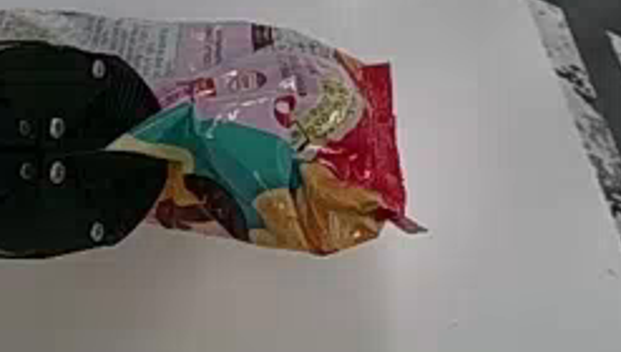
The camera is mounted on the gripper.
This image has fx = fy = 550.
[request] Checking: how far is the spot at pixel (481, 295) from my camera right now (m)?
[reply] 0.371m
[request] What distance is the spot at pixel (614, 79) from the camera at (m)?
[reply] 2.396m
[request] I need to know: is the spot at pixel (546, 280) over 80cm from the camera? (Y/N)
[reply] N
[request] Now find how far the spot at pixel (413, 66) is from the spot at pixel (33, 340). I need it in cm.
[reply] 34.7cm
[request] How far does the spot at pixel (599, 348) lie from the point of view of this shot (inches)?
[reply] 15.5in
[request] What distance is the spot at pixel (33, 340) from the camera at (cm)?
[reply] 24.5cm
